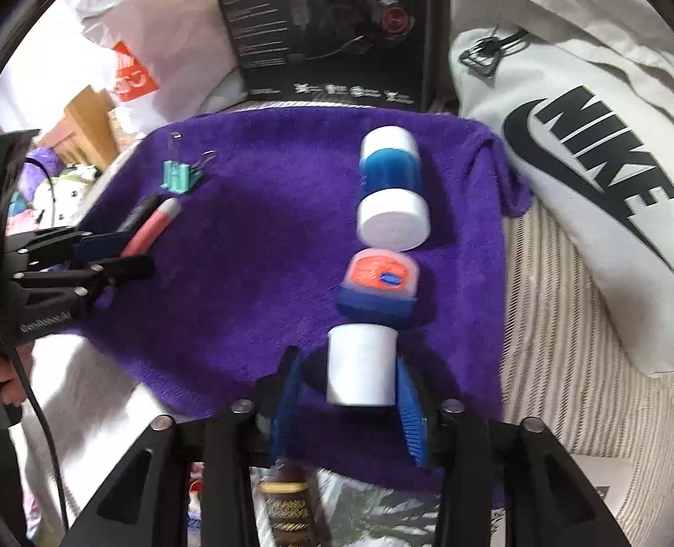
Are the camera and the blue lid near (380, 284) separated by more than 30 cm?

no

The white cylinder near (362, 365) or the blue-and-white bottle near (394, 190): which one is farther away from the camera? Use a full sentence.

In terms of distance to the camera, between the white cylinder near (362, 365) and the blue-and-white bottle near (394, 190) the larger belongs to the blue-and-white bottle.

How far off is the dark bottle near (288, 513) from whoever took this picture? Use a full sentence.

The distance between the lens and the dark bottle near (288, 513) is 8.9 cm.

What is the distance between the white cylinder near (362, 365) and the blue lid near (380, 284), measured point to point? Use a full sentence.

The actual distance between the white cylinder near (362, 365) and the blue lid near (380, 284) is close to 3.9 cm.

